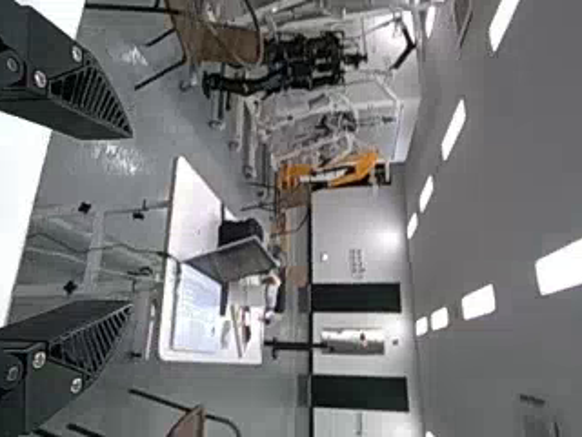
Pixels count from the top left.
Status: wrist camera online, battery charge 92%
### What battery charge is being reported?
92%

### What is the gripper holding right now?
The gripper isn't holding anything; its fingers are open and apart.

### Estimate how far the point at 148,119 lies from the white table seen at 186,195 in the physical scene. [meters] Answer in JSON.
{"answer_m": 1.46}

### Which lies at the greater depth: the point at 217,155 or the white table seen at 186,195? Answer in JSON.
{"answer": "point at 217,155"}

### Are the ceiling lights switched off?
No, the ceiling lights are glowing bright white.

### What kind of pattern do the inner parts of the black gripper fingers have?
Slanted ribs with gaps between

### If I drew a straight line from the point at 228,192 to the point at 291,48, how long would it be? [meters] Answer in JSON.
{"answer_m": 1.52}

